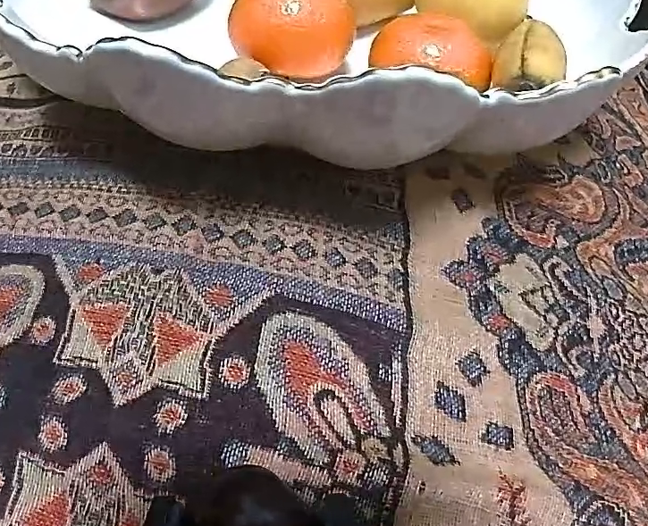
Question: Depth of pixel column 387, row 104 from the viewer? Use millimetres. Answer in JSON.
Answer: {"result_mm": 127}

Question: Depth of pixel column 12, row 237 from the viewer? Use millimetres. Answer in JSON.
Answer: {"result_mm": 163}

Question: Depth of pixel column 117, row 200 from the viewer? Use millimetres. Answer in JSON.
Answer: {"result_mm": 177}

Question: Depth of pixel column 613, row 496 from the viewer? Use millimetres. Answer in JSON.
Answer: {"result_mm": 127}

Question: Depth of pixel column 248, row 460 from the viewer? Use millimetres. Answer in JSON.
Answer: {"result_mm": 127}

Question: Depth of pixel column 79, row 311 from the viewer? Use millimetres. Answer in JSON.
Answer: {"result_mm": 148}

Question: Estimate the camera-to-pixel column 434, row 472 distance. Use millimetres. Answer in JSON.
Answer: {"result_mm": 129}

